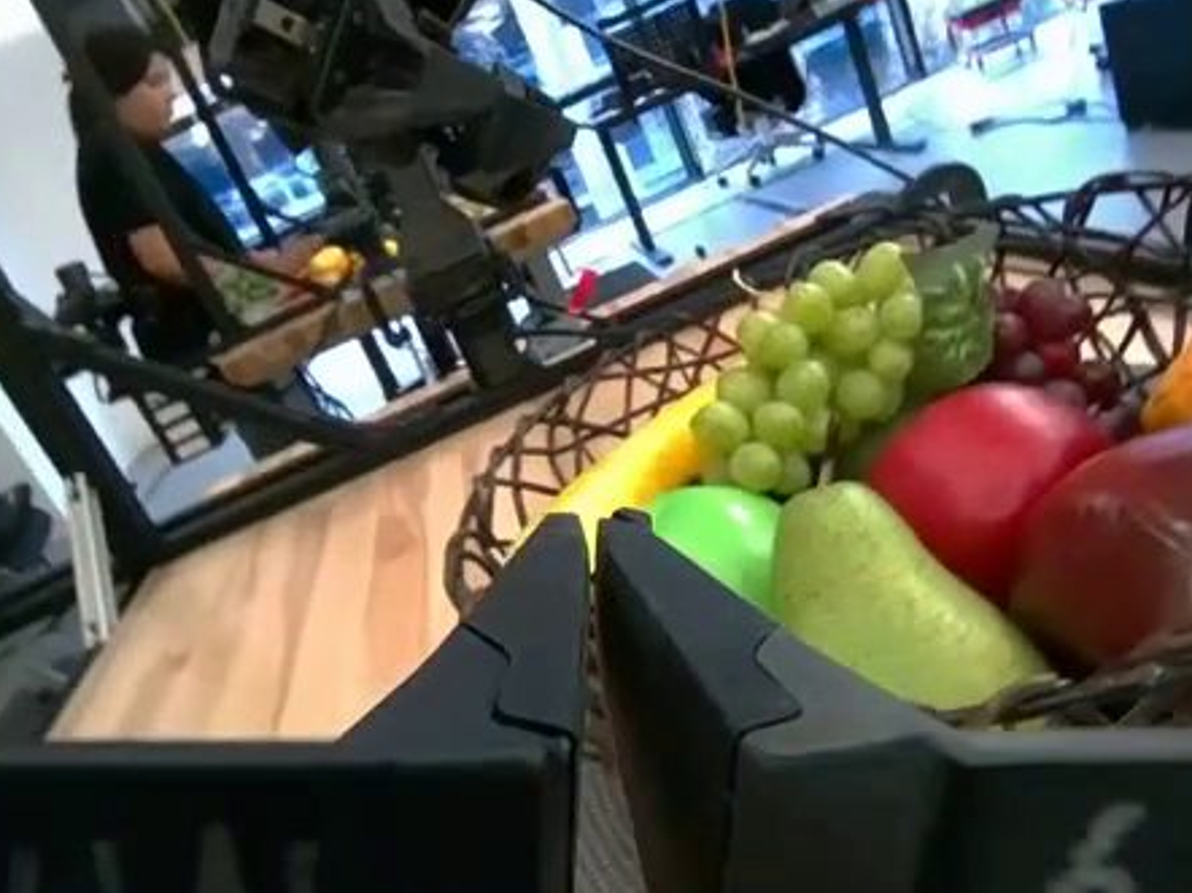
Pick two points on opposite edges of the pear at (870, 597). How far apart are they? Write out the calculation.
Actual size ≈ 7.2 cm
Edges: (782, 513), (981, 703)
Apparent size = √((981 − 782)² + (703 − 513)²) = 275 px
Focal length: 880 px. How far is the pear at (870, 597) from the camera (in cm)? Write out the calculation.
Distance from the camera = focal length × actual size / apparent size = 880 × 7.2 / 275 = 23.0 cm
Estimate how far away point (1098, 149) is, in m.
3.589
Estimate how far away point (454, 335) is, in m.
0.774
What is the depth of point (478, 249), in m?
0.726
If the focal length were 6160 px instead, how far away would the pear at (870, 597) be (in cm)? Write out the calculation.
Distance from the camera = focal length × actual size / apparent size = 6160 × 7.2 / 275 = 161.3 cm
